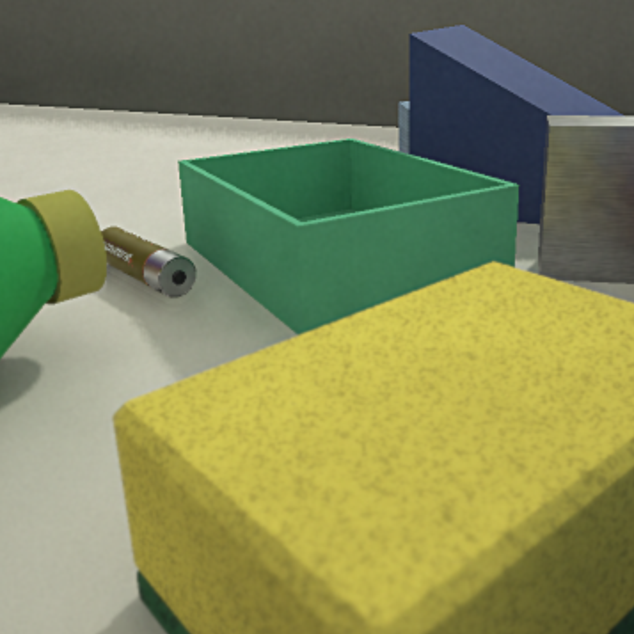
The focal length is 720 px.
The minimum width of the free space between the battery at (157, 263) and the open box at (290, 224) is 1.3 cm.
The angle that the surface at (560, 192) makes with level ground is 90 degrees.
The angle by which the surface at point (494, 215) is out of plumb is 0 degrees.
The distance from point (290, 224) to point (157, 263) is 6.0 cm.
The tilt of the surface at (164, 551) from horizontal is 90 degrees.
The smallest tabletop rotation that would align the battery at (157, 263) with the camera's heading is 39 degrees.
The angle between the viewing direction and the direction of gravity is 66 degrees.
